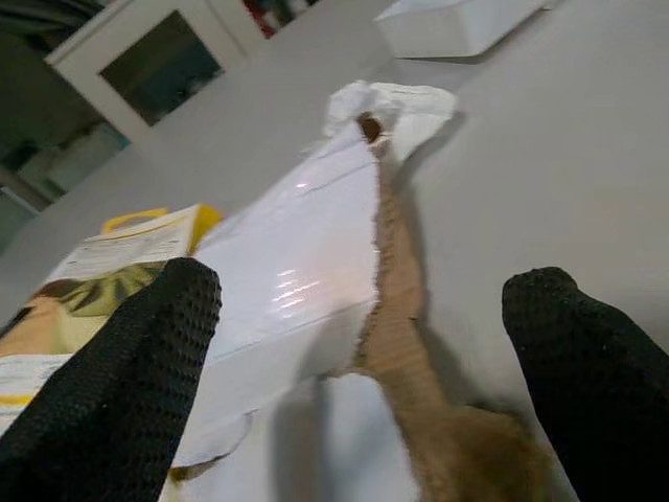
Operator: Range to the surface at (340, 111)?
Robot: 23.0 centimeters
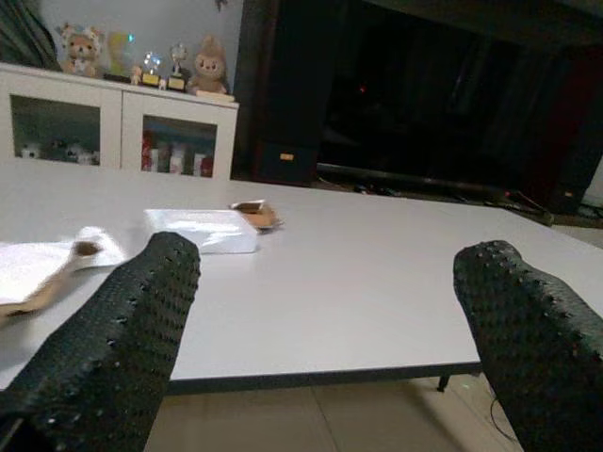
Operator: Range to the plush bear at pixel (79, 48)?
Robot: 127.7 centimeters
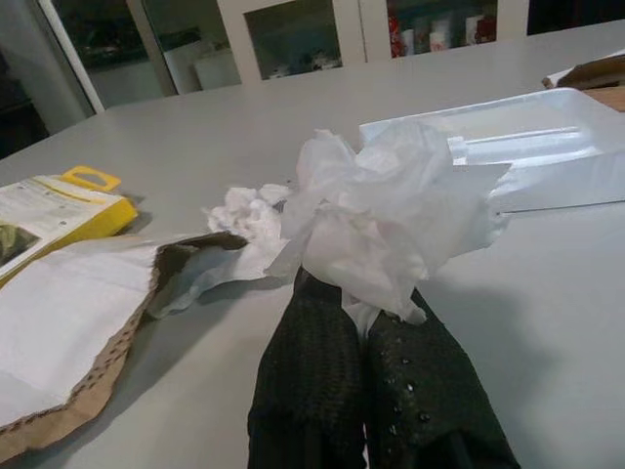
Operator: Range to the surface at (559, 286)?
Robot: 15.8 centimeters
